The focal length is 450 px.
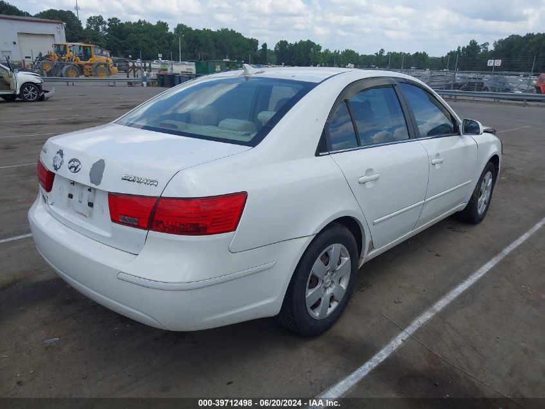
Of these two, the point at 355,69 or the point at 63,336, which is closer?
the point at 63,336

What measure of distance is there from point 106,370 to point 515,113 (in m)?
21.2

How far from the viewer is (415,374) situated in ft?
8.85

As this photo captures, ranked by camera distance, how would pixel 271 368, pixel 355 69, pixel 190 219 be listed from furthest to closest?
pixel 355 69
pixel 271 368
pixel 190 219

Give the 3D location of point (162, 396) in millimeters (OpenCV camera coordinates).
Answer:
(-599, 1043, 2462)

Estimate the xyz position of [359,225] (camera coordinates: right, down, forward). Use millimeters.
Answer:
(603, 142, 3122)

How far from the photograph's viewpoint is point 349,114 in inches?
125

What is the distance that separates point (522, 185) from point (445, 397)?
227 inches

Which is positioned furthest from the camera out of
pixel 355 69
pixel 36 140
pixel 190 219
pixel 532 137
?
pixel 532 137

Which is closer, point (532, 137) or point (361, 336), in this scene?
point (361, 336)

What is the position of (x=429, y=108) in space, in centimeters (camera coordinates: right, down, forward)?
(144, -88, 415)

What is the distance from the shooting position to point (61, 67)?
113 ft

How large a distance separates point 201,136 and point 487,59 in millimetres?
31885

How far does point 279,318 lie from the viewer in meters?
2.84

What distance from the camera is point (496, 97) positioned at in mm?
24727

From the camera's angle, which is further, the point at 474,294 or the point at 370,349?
the point at 474,294

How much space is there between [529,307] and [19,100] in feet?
68.0

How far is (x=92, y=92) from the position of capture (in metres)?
25.6

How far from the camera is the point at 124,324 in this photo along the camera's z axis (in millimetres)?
3101

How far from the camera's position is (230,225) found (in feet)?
7.48

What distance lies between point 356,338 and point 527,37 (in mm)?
64462

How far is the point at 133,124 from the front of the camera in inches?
128

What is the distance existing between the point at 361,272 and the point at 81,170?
2.49m
